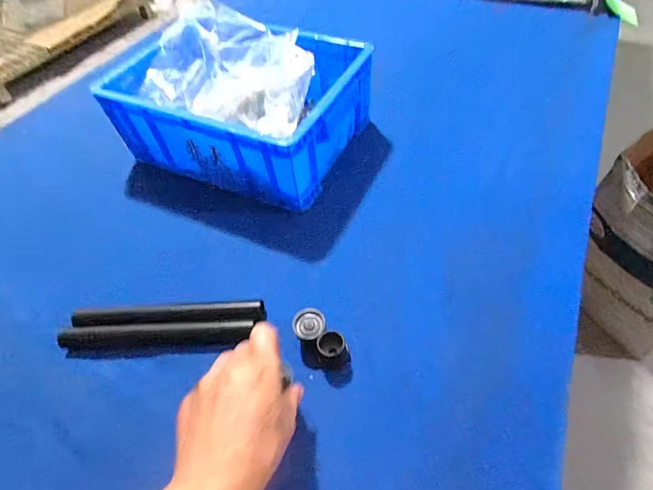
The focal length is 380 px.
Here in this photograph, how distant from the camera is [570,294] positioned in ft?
1.399

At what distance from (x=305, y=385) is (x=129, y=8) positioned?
2.734 m

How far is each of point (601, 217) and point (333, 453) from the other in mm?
909

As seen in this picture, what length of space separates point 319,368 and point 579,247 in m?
0.332

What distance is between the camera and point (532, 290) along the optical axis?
0.439m

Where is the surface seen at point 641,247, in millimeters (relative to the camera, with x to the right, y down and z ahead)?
(720, 5, 845)

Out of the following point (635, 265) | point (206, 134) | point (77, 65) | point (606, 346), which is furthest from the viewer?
point (77, 65)

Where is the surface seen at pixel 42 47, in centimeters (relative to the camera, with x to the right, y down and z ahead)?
(-140.6, -97.4, 202.8)

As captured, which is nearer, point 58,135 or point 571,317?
point 571,317

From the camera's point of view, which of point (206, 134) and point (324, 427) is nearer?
point (324, 427)

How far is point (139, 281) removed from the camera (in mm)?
576

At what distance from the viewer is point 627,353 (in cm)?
104.5

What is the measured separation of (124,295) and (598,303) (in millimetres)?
1178

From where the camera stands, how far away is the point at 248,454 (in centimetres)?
25.9

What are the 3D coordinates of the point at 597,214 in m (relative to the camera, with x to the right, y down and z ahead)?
(0.681, -0.077, 0.936)

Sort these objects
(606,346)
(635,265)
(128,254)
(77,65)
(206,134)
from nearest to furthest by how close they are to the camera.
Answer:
1. (206,134)
2. (128,254)
3. (635,265)
4. (606,346)
5. (77,65)

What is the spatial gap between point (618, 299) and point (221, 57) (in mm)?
1107

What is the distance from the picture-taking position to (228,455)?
0.255 meters

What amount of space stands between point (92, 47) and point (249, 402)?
254.4cm

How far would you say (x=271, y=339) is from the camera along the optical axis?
0.323 m

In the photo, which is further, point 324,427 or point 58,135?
point 58,135

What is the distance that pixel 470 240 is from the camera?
49.7 cm

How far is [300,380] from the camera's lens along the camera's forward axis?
41.2 centimetres
